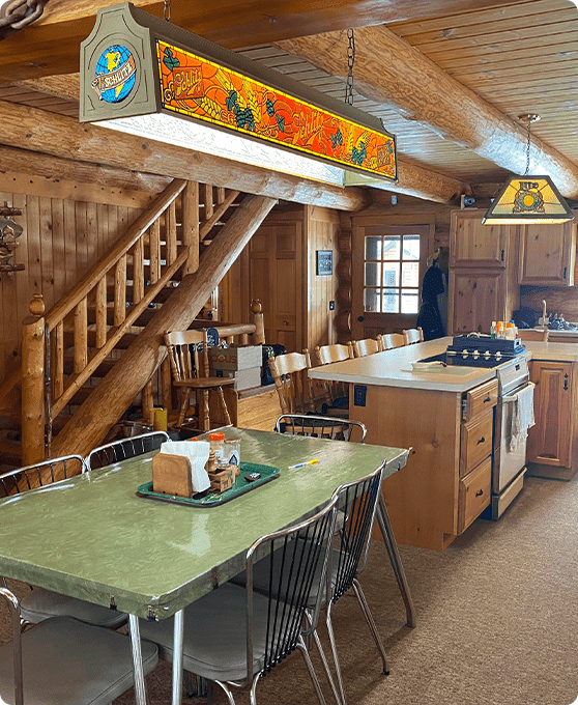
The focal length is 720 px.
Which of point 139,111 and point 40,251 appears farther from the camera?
point 40,251

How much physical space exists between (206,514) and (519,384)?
3.41m

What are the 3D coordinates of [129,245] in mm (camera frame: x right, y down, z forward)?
(-1291, -871, 5871)

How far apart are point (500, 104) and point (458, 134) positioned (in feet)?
1.98

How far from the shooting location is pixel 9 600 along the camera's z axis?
73.5 inches

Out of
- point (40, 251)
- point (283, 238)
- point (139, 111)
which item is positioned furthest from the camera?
point (283, 238)

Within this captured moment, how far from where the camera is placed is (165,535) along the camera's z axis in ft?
7.37

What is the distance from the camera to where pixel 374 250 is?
970 centimetres

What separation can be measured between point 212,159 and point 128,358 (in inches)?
74.6

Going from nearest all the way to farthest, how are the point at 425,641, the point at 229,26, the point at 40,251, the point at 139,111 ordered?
the point at 139,111, the point at 229,26, the point at 425,641, the point at 40,251

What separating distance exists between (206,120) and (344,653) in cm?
228

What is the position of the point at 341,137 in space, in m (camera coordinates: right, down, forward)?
(0.21, -0.86, 2.89)

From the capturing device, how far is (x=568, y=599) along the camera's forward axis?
11.9 ft

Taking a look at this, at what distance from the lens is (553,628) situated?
3.33 meters

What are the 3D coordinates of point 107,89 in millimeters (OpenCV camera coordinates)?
(-502, -725, 1997)

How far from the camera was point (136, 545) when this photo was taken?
2.16 metres

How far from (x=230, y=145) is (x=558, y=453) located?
162 inches

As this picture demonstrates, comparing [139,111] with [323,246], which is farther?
[323,246]

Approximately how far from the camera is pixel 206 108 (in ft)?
7.01

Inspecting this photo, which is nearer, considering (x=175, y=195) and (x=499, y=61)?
(x=499, y=61)

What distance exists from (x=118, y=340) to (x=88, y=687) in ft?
14.0

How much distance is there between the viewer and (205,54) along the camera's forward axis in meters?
2.12

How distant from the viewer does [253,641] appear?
2242mm
